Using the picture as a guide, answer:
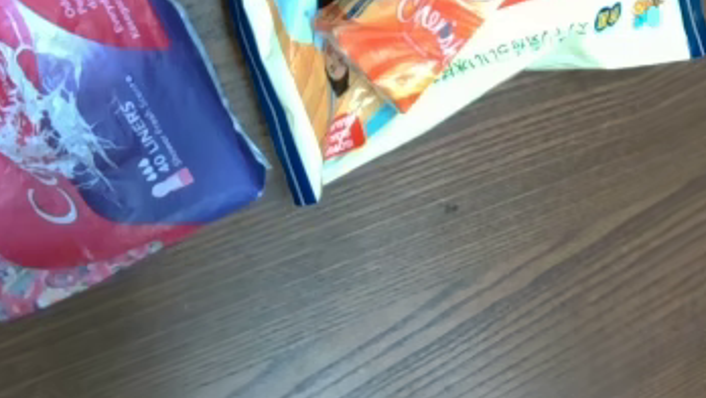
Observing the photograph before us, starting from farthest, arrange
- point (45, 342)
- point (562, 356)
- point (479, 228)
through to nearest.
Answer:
point (562, 356) → point (479, 228) → point (45, 342)

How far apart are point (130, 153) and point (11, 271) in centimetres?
6.6

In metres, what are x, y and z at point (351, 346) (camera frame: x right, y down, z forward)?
(0.000, 0.080, 0.355)

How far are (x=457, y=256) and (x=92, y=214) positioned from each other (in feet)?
0.618

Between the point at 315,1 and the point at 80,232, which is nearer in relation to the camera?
the point at 80,232

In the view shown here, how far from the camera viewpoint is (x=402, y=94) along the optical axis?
0.301 m

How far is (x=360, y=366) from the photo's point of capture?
35.8 cm

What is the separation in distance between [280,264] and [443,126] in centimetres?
10.9

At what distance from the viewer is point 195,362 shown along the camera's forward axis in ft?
1.108

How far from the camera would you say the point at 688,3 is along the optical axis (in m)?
0.321

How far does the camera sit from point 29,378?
1.055 feet

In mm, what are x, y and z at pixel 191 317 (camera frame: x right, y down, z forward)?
(-81, 60, 333)

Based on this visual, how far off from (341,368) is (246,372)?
51mm

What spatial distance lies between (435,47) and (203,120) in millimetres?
104

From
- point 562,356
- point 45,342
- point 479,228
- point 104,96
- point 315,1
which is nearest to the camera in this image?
point 104,96

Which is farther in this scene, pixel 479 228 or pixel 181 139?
pixel 479 228

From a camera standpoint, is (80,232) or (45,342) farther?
(45,342)

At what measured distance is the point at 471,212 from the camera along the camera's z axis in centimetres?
35.5

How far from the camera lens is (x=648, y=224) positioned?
1.249 feet

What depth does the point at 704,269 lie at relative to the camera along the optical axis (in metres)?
0.396

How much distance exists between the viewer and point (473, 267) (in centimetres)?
36.1

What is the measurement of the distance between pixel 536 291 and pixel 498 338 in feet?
0.114

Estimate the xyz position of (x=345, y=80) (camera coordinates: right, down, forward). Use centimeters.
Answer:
(-0.3, -5.4, 30.7)
